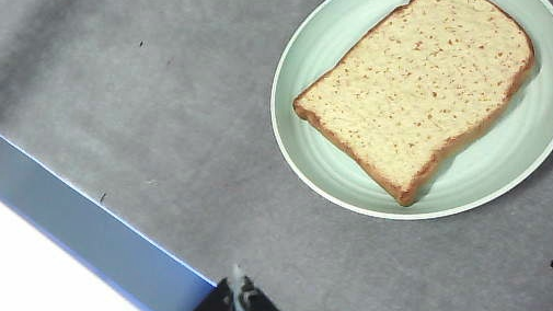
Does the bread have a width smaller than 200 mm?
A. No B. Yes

B.

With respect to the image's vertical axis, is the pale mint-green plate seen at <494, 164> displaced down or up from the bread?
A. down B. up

A.

